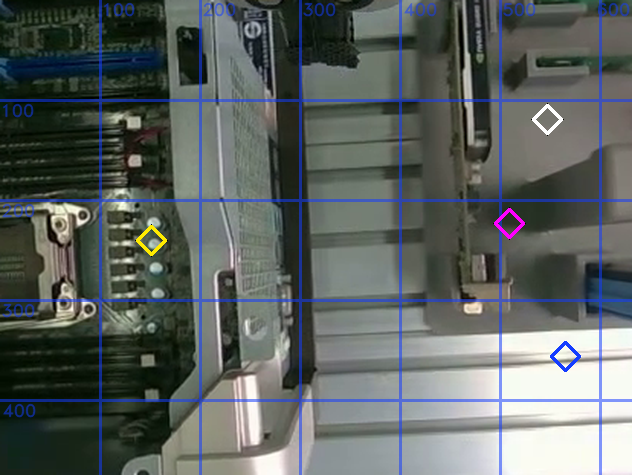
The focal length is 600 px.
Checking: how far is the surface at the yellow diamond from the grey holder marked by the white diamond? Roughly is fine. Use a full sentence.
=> A straight line from the surface at the yellow diamond to the grey holder marked by the white diamond would be 246 millimetres long.
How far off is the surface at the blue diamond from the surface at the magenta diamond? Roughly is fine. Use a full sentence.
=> distance from the surface at the magenta diamond to the surface at the blue diamond is roughly 91 millimetres
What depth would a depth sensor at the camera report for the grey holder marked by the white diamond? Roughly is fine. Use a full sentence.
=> The distance from the camera to the grey holder marked by the white diamond is 358 millimetres.
